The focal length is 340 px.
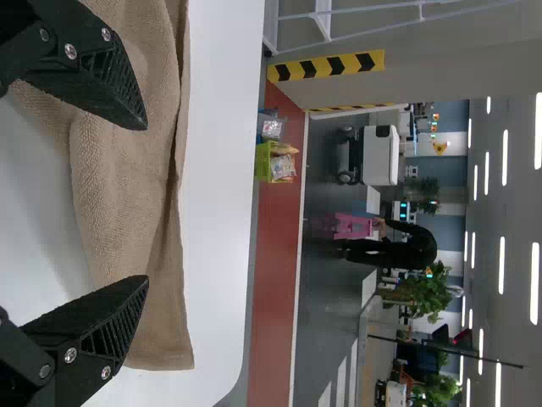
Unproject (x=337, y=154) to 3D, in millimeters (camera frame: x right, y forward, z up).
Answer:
(796, 4254, 597)

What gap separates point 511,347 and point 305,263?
5.489 metres

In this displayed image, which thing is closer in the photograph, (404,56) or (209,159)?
(209,159)

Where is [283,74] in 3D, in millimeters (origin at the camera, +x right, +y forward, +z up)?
(59, 2325, 891)

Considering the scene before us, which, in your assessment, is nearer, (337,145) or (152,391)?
(152,391)

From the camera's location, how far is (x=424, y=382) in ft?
35.944

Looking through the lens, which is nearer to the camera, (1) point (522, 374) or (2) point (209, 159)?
(2) point (209, 159)

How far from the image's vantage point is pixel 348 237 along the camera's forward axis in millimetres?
4229

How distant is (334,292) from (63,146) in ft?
14.368

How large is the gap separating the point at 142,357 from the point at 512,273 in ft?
25.438

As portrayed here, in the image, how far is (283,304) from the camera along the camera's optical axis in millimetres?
2803

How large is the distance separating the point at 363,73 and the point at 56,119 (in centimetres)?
221.1

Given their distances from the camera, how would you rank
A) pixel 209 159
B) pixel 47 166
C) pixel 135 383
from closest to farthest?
pixel 47 166, pixel 135 383, pixel 209 159

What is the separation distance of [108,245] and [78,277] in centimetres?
3.6

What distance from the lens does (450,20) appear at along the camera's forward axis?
6.113ft

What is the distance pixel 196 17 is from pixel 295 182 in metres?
2.564

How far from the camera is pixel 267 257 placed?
2.488m

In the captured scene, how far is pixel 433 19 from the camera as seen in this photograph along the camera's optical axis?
1.785 metres

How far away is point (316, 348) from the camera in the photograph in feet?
12.281

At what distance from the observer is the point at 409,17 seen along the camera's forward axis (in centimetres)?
197.7

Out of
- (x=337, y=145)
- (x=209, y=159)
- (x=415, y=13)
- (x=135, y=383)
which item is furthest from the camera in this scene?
(x=337, y=145)

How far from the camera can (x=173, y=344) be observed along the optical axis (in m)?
0.322

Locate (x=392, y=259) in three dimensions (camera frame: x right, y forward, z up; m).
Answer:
(1.473, 4.173, -0.733)
